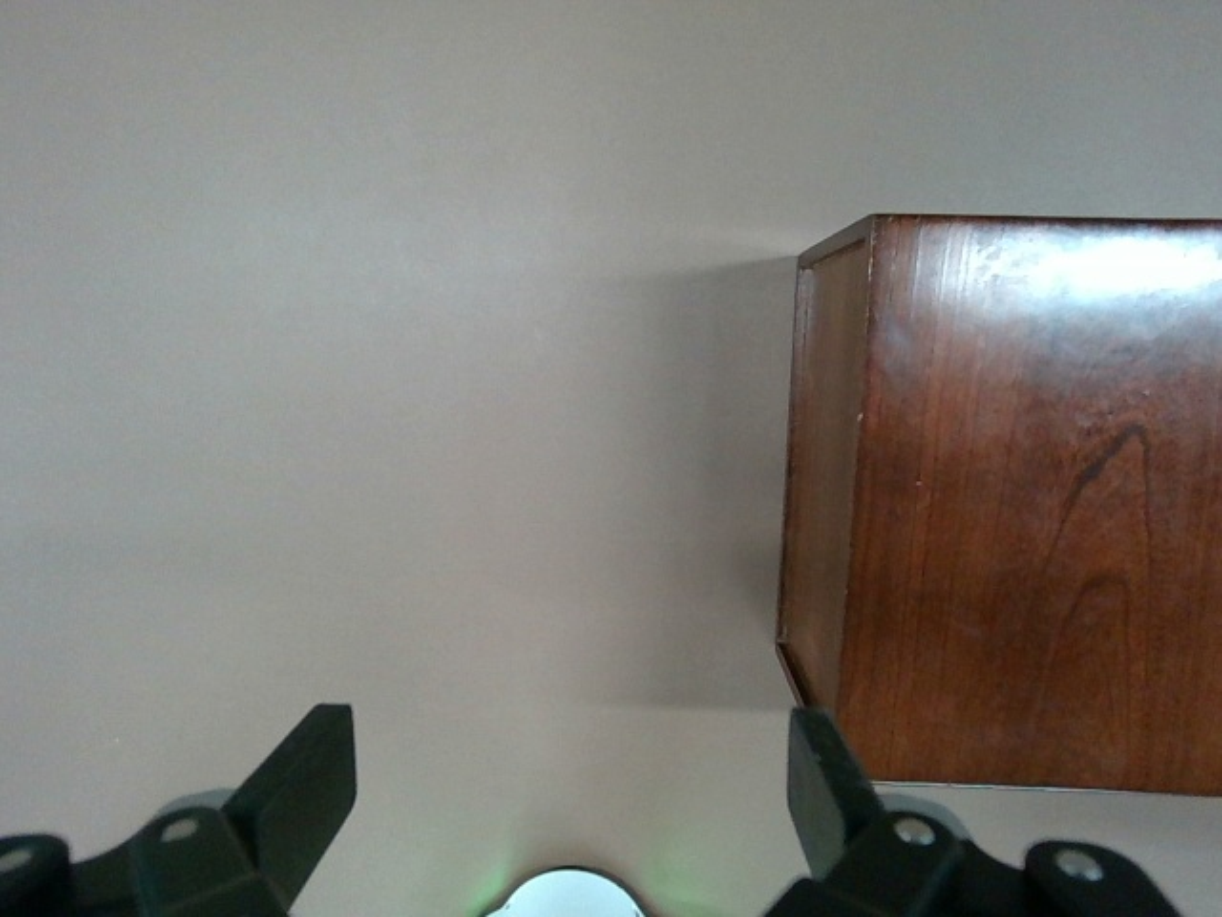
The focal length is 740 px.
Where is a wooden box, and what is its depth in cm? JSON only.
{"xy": [1003, 562], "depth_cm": 43.4}
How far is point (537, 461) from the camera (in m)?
0.651
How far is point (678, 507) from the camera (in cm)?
65.3
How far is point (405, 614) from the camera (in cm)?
68.1
